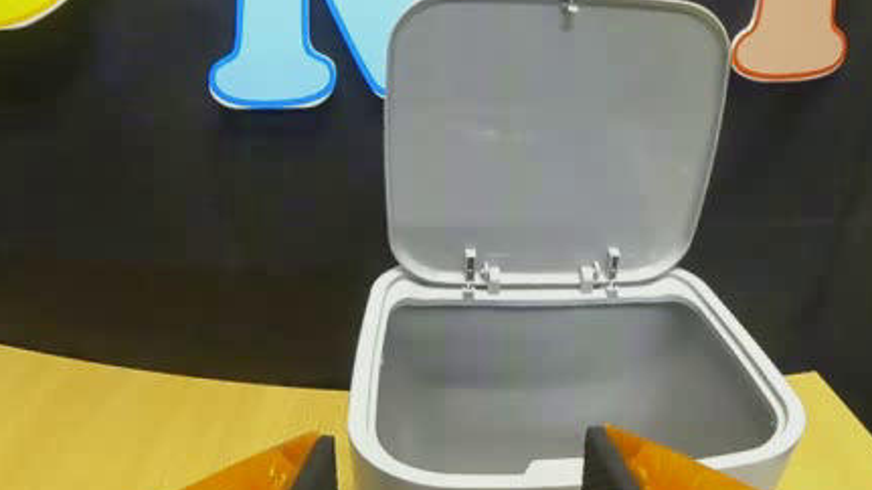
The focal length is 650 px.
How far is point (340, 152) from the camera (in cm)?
56.8
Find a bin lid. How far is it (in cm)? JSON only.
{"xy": [557, 88], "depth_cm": 33.8}
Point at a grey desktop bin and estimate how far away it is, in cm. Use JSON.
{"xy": [539, 335], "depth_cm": 40.0}
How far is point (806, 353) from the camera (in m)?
0.67
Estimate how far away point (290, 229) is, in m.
0.59
